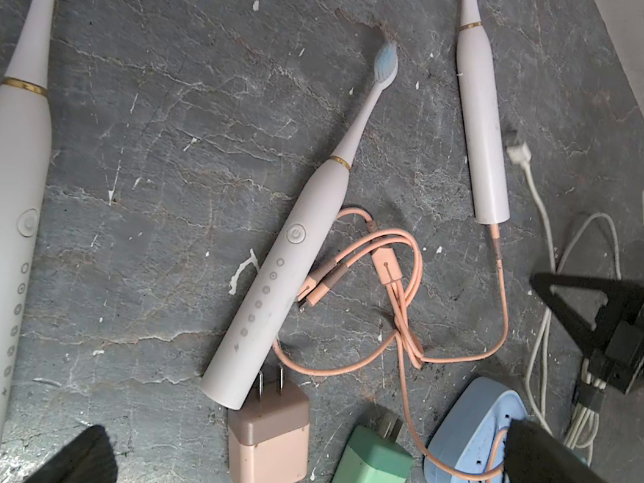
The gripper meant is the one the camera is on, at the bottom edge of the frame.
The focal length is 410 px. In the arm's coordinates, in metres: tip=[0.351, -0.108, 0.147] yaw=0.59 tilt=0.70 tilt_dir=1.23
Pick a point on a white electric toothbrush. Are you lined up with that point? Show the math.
White electric toothbrush: pixel (230, 377)
Spot straight below the gripper: (164, 312)
Error right in the picture ≈ 0.025 m
Error up in the picture ≈ -0.030 m
Picture right, in the arm's axes = (cos(yaw), sin(yaw)) = (cos(0.59), sin(0.59)) = (0.831, 0.556)
Picture up, in the arm's axes = (-sin(yaw), cos(yaw)) = (-0.556, 0.831)
Move = error right × picture right + error up × picture up = 0.025 × (0.831, 0.556) + (-0.030) × (-0.556, 0.831) = (0.037, -0.011) m
Goal = tip + move = (0.351, -0.108) + (0.037, -0.011) = (0.388, -0.119) m
Distance to move = √(0.037² + (-0.011)²) = 0.039 m
Lined up (within 0.02 m)? 0.039 ≥ 0.02, so no
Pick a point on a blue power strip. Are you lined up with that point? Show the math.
Blue power strip: pixel (486, 407)
Spot straight below the gripper: (164, 312)
Error right in the picture ≈ 0.234 m
Error up in the picture ≈ -0.102 m
Picture right, in the arm's axes = (cos(yaw), sin(yaw)) = (cos(0.59), sin(0.59)) = (0.831, 0.556)
Picture up, in the arm's axes = (-sin(yaw), cos(yaw)) = (-0.556, 0.831)
Move = error right × picture right + error up × picture up = 0.234 × (0.831, 0.556) + (-0.102) × (-0.556, 0.831) = (0.251, 0.045) m
Goal = tip + move = (0.351, -0.108) + (0.251, 0.045) = (0.602, -0.063) m
Distance to move = √(0.251² + 0.045²) = 0.255 m
Lined up (within 0.02 m)? 0.255 ≥ 0.02, so no
